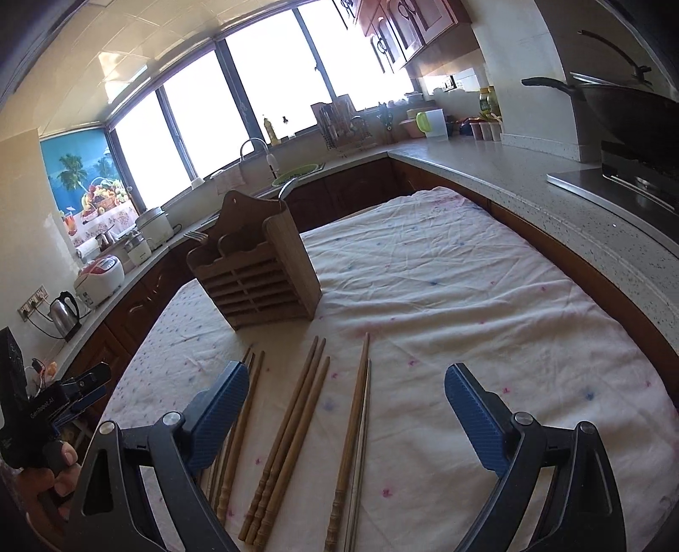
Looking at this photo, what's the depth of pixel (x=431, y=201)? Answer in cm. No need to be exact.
52 centimeters

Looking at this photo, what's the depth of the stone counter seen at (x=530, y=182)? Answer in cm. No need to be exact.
34 centimeters

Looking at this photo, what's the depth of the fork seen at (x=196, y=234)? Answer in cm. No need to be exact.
34 centimeters

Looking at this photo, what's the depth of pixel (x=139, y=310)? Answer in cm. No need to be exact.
105 centimeters

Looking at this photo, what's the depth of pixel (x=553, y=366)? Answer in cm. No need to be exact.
16 centimeters

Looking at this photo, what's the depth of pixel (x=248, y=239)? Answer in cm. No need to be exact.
33 centimeters

